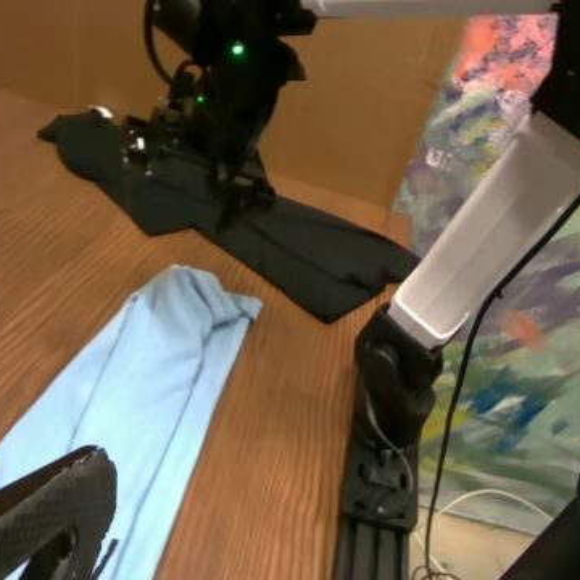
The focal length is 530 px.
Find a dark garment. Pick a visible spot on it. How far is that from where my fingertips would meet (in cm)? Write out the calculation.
Where the fingertips would meet: pixel (360, 476), depth ≈ 9.5 cm
Dark garment: pixel (329, 263), depth ≈ 76.2 cm
Ahead = object depth - fingertip depth = 76.2 - 9.5 = 66.7 cm
Right of the fingertips ≈ -5.2 cm
Down from the fingertips ≈ -7.4 cm
Straight-line distance = √(ahead² + right² + down²) = √(66.7² + (-5.2)² + (-7.4)²) = 67.3 cm
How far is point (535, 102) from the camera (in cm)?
30.2
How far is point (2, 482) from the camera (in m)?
0.401
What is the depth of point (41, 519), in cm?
7.4
